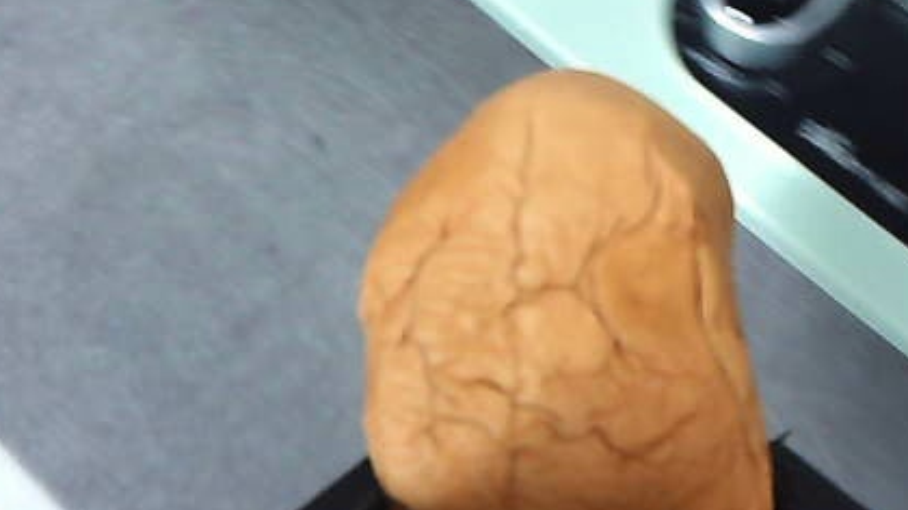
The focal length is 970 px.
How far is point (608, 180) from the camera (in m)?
0.115
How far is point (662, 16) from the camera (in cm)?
24.9
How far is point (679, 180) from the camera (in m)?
0.117
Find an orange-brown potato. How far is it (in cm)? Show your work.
Location: (565, 422)
Edge pixels: (370, 444), (757, 402)
Size in pixels = sqrt((757 - 370)^2 + (444 - 402)^2) = 389 px
True size ≈ 4.4 cm
Depth = focal length * true size / size in pixels = 970 * 4.4 / 389 = 11.0 cm
